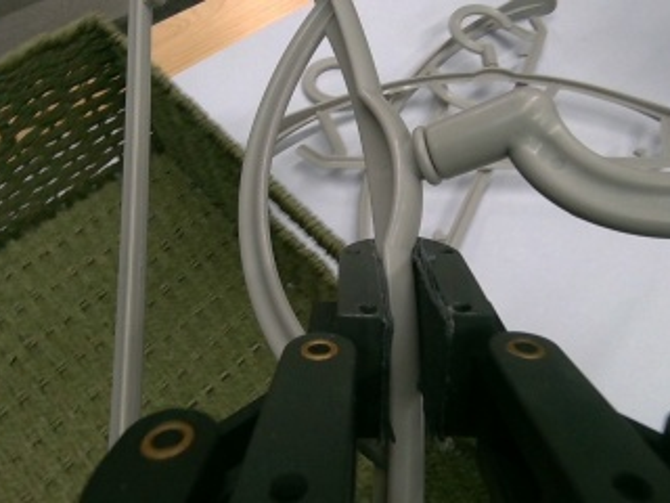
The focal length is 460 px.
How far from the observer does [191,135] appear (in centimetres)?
26.9

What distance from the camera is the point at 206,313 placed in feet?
1.010

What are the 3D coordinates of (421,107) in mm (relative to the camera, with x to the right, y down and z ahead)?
(79, -130, 411)

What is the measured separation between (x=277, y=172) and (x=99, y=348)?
18.0cm

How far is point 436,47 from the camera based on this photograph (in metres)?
0.449

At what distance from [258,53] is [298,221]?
0.279 metres

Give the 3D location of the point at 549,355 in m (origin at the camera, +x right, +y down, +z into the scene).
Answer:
(0.033, 0.016, 0.068)

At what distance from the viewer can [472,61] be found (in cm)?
44.2

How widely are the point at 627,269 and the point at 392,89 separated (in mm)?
242

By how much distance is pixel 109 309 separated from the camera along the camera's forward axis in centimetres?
30.6

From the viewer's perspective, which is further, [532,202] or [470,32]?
[470,32]

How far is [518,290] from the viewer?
332mm

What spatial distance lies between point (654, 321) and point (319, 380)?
0.354 m

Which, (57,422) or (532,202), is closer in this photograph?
(57,422)

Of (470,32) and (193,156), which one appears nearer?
(193,156)

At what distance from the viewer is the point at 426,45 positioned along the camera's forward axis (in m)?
0.450

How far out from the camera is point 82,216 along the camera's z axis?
13.25 inches

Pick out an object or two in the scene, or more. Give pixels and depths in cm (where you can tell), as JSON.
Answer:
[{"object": "hanger", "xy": [576, 179]}, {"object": "basket floor", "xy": [9, 346], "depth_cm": 29.3}]
